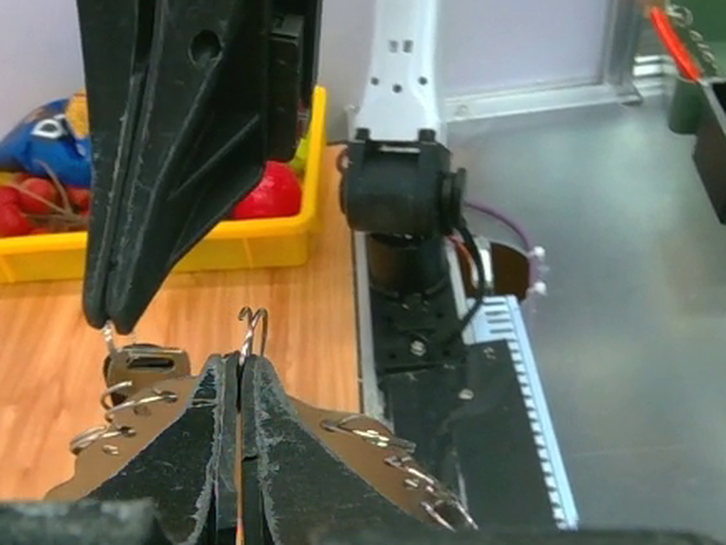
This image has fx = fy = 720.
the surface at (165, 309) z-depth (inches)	25.3
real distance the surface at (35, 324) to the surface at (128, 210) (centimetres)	52.0
